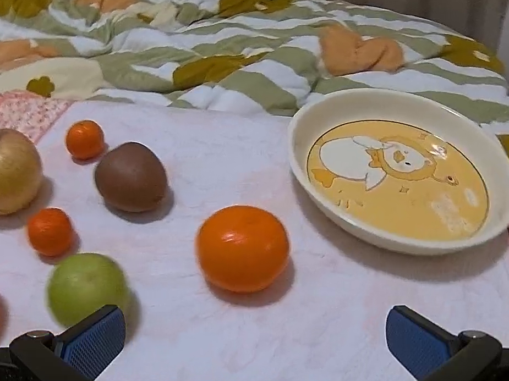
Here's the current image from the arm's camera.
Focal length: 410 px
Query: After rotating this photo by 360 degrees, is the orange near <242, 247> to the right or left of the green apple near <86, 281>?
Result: right
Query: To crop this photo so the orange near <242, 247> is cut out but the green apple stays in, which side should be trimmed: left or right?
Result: right
